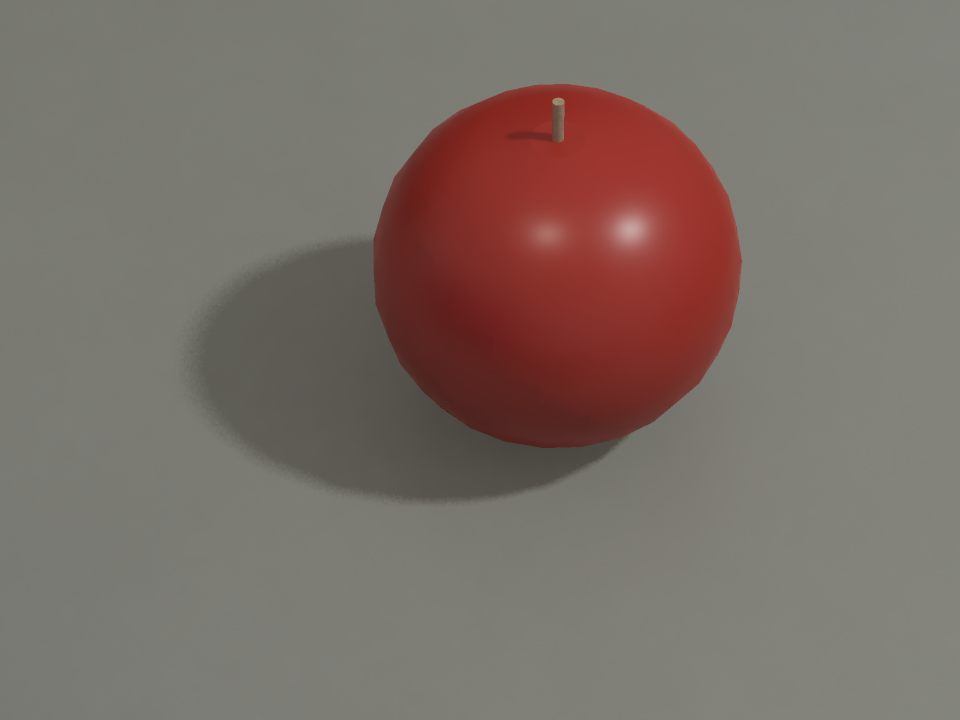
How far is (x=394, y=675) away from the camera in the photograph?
0.503 m

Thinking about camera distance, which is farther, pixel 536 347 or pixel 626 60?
pixel 626 60

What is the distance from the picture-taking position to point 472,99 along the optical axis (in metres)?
0.629

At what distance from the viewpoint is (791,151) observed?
0.613 m

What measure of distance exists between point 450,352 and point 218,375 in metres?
0.080

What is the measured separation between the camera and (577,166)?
0.500 m

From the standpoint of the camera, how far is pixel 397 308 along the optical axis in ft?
1.686

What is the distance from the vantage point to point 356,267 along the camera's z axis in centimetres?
58.7

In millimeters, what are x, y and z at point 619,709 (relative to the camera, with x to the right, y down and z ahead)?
(29, 72, 496)

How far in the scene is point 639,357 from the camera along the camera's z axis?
0.501 m

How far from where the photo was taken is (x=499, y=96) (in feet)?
1.720

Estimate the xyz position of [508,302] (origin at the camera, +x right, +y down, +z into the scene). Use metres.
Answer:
(0.006, -0.012, 0.494)

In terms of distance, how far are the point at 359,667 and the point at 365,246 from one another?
0.418ft

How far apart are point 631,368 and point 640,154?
0.045m

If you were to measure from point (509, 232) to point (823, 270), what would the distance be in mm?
118

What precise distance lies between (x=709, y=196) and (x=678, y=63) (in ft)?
0.439

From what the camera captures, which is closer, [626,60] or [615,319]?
[615,319]

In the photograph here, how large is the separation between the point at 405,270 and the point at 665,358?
0.191ft

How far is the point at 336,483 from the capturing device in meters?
0.539

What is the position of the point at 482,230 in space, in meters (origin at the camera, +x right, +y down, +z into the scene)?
(0.001, -0.027, 0.496)
